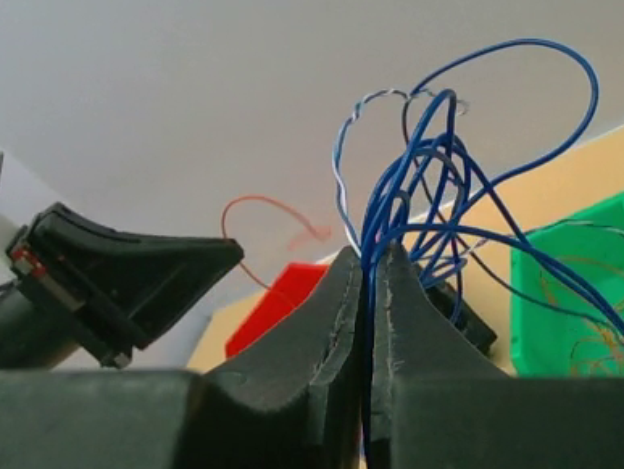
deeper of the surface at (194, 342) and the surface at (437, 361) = surface at (194, 342)
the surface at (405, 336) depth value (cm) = 9.1
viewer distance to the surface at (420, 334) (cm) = 9.1
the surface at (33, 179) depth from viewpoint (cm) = 107.6
